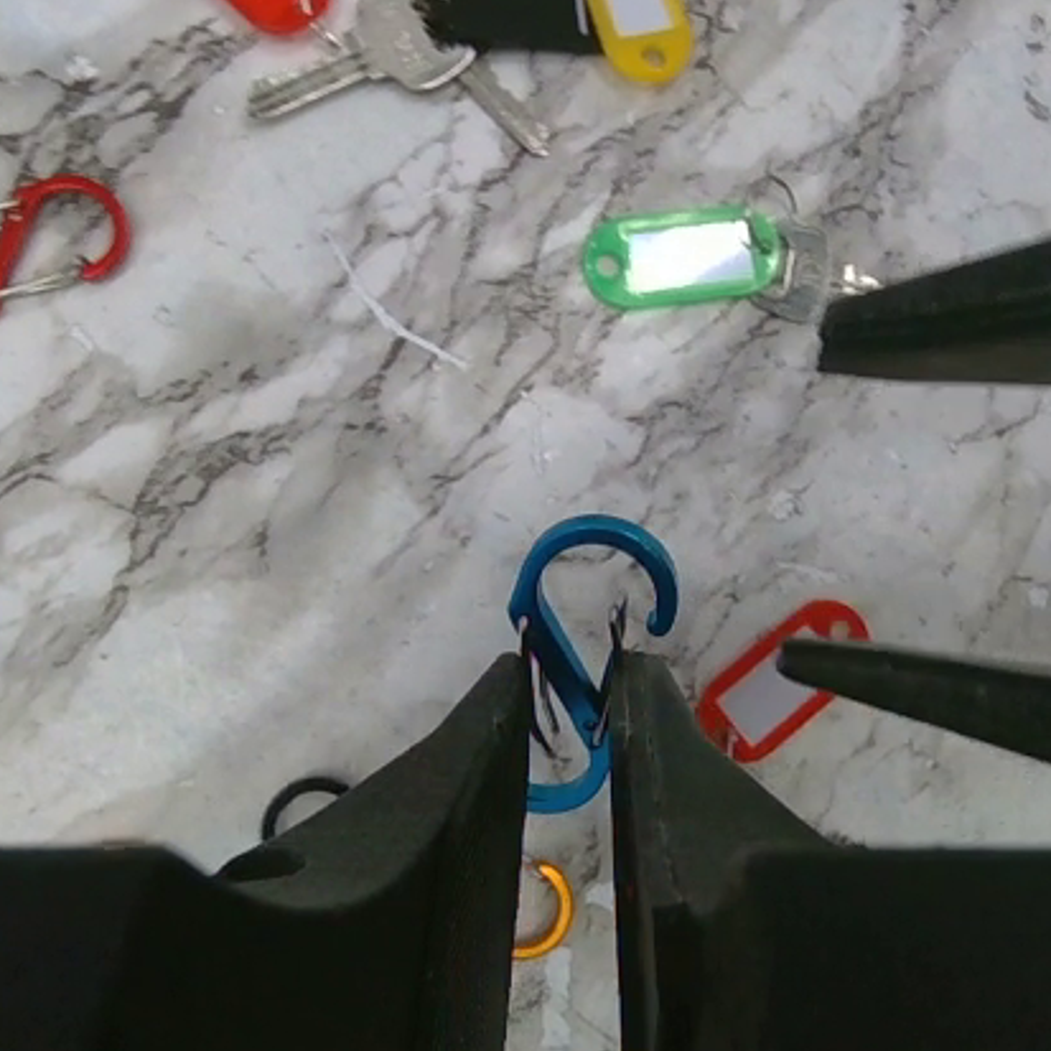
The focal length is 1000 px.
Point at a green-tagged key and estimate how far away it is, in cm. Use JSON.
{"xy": [678, 258], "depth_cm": 23.9}
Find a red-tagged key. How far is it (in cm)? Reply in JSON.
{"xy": [751, 711], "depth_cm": 23.7}
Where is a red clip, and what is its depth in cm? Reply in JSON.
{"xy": [29, 202], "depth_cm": 20.5}
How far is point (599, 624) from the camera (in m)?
0.23
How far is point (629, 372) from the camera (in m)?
0.24
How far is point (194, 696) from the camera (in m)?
0.21
